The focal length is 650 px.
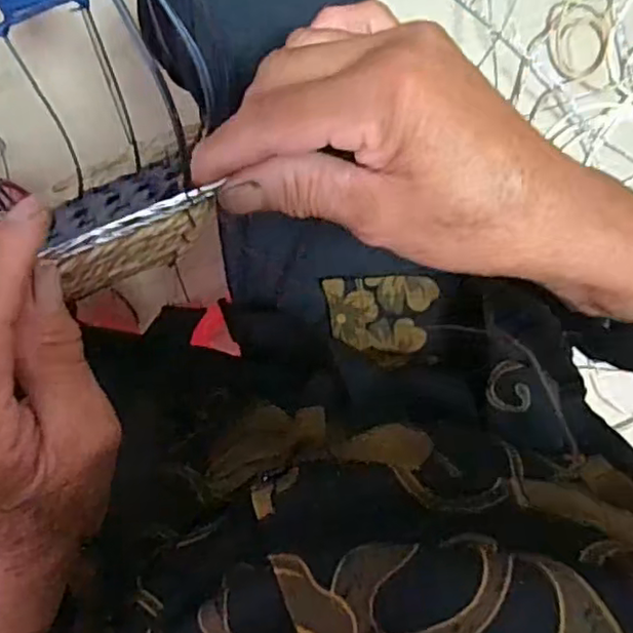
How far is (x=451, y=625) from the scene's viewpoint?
0.166 m

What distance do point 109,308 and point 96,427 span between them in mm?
593

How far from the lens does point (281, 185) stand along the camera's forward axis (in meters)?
0.225

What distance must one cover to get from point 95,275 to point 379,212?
0.104 m

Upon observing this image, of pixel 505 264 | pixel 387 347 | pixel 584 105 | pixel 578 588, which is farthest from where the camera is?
pixel 584 105

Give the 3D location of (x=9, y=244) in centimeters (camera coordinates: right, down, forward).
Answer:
(-8.9, -2.1, 18.8)

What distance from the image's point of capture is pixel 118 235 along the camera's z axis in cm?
22.0

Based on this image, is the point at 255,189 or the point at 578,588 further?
the point at 255,189

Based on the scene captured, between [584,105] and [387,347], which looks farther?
[584,105]

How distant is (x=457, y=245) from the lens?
0.213 m

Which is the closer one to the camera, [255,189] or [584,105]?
[255,189]

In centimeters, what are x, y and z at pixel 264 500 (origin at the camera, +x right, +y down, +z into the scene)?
(-1.9, 6.6, 23.9)

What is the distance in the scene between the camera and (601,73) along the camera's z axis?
78.6 centimetres

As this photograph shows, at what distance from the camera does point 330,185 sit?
220 mm

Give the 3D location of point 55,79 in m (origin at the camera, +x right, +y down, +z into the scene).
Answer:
(-0.303, -0.277, 0.749)

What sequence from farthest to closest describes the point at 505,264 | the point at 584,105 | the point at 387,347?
1. the point at 584,105
2. the point at 387,347
3. the point at 505,264

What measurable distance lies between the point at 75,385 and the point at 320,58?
134 mm

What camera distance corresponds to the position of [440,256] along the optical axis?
0.218 m

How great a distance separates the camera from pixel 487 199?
0.657 ft

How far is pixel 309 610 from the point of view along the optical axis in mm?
175

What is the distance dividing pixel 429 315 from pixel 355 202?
0.514 ft

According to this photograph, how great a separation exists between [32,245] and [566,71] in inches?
29.59
